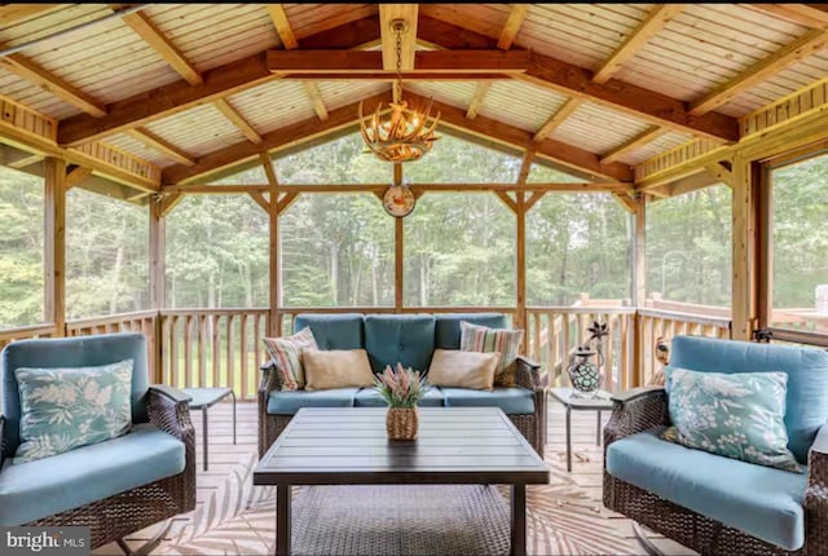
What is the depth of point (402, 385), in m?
2.436
